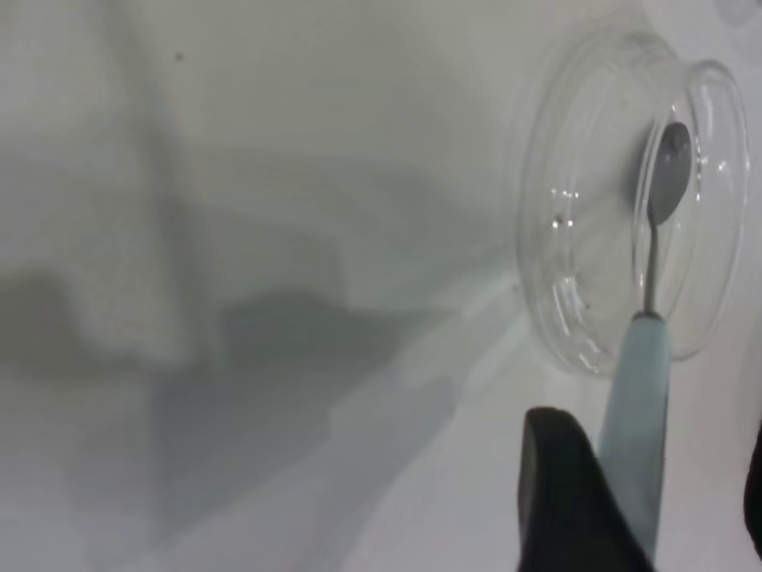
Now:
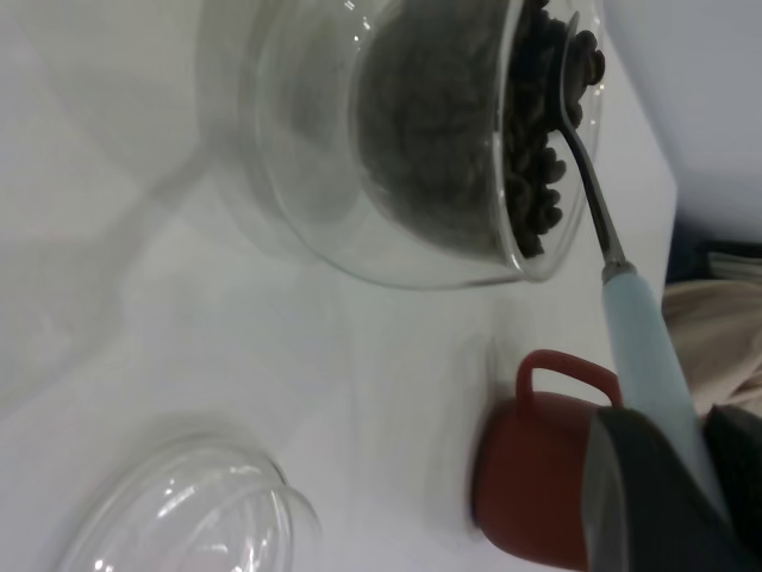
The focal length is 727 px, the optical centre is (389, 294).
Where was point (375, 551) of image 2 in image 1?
[704, 391]
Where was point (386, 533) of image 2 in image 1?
[714, 379]
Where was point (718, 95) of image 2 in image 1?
out of view
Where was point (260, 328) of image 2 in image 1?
[693, 39]
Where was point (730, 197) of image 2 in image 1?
out of view
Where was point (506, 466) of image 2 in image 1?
out of view
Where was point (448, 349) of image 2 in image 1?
out of view
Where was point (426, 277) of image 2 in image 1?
out of view
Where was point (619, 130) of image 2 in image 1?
out of view
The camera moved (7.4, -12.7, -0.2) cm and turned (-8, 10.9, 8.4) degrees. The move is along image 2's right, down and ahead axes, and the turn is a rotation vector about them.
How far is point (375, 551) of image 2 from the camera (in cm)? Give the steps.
Same point in image 1: (704, 391)
Lens distortion: small
Without the rotation = (704, 391) rotated by (8, -10.9, -8.4) degrees = (552, 252)
Shift in y = 252 − 551 = -299 px
Pixels from centre = 252 − 294 = -42 px
Depth = (focal length × move down − pixels from centre × move ahead) ÷ shift = (727 × (-12.7) − (-42) × (-0.2)) ÷ (-299) = (-9232.9 − 8.4) ÷ (-299) = -9241.3 ÷ (-299) = 30.9 cm
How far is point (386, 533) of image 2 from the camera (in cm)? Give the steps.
Same point in image 1: (714, 379)
Lens distortion: small
Without the rotation = (714, 379) rotated by (8, -10.9, -8.4) degrees = (560, 240)
Shift in y = 240 − 533 = -293 px
Pixels from centre = 240 − 294 = -54 px
Depth = (focal length × move down − pixels from centre × move ahead) ÷ shift = (727 × (-12.7) − (-54) × (-0.2)) ÷ (-293) = (-9232.9 − 10.8) ÷ (-293) = -9243.7 ÷ (-293) = 31.5 cm
